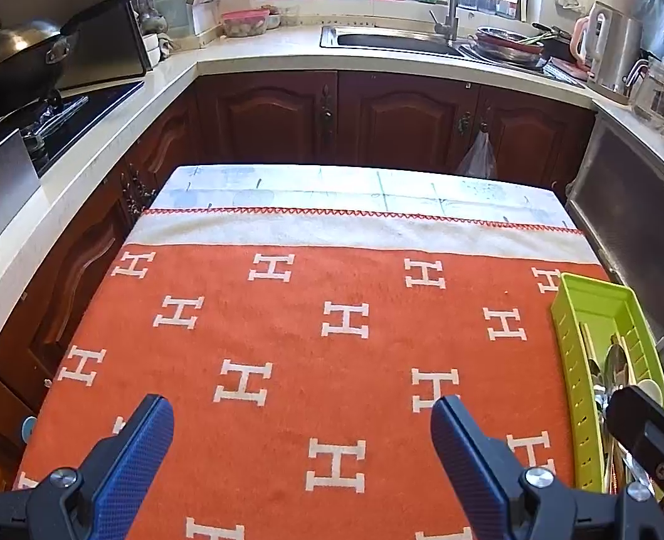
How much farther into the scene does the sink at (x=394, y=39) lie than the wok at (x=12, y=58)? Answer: Roughly 670 mm.
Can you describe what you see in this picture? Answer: I see a kitchen with dark wooden cabinets and pale countertops around a table covered by an orange cloth with white H shapes, with a green basket of utensils on the right and my gripper fingers in front.
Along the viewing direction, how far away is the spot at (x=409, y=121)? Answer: Roughly 940 mm.
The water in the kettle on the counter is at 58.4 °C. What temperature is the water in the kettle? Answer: The water in the kettle is at 58.4 °C.
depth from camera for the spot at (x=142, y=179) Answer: Roughly 632 mm.
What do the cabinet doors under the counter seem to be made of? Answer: They seem to be made of dark reddish-brown wood.
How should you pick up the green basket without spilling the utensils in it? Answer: Keep it level and lift slowly.
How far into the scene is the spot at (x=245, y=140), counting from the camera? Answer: Roughly 964 mm.
